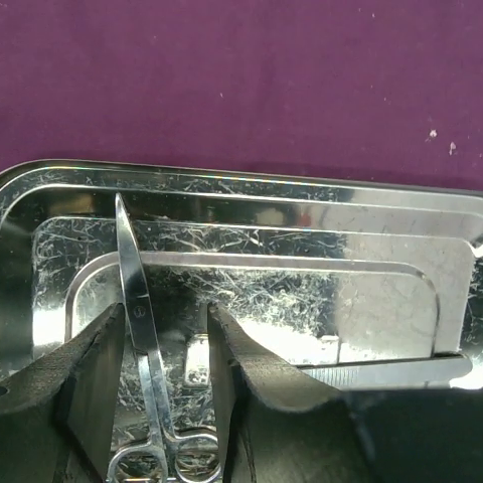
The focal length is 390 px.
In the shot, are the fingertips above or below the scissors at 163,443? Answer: Above
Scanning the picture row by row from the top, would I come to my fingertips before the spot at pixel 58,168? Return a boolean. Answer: False
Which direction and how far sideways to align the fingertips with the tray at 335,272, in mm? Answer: right by 72
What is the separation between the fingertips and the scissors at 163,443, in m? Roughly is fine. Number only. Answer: 0.06
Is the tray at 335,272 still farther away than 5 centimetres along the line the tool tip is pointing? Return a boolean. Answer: False
